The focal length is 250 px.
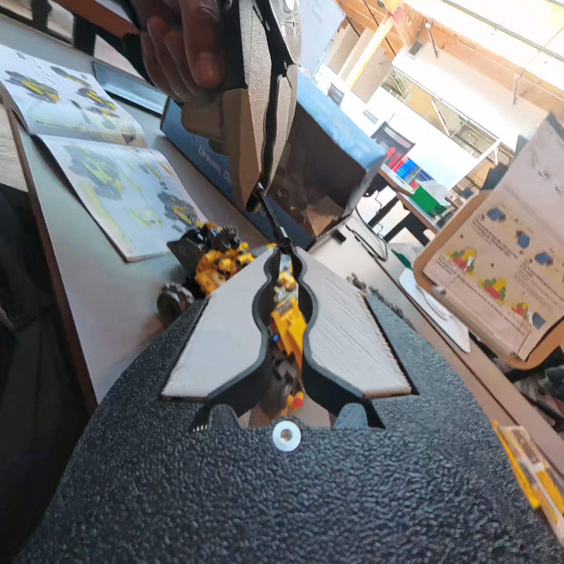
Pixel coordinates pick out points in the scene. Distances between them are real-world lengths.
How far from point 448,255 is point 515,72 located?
6.639 m

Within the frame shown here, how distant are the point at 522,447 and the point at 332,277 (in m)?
0.583

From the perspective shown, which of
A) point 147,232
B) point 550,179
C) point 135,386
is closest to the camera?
point 135,386

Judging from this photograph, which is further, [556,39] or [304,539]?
[556,39]

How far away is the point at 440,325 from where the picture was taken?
57.6cm

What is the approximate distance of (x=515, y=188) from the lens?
482 mm

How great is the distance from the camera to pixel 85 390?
17.4cm

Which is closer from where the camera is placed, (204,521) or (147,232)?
(204,521)

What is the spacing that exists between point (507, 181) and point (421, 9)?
6909 millimetres

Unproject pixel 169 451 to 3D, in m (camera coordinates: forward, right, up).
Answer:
(0.051, -0.022, -0.033)

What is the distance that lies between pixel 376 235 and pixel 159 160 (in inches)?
24.51

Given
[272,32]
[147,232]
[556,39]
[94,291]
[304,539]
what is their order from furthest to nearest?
[556,39] > [147,232] > [94,291] > [272,32] > [304,539]

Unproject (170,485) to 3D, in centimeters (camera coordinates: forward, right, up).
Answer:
(4.6, -2.0, -3.6)

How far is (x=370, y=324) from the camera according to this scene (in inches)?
3.31

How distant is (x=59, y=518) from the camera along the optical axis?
1.81 inches

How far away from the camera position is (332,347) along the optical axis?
76 mm

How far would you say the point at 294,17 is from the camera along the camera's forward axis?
0.169m

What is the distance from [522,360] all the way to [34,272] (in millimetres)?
806

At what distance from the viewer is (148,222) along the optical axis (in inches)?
10.92

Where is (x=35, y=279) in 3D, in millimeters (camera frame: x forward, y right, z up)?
(271, -258, 3)

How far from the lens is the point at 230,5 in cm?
12.3

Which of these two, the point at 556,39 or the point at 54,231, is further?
the point at 556,39

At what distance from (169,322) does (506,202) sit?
62.9 cm
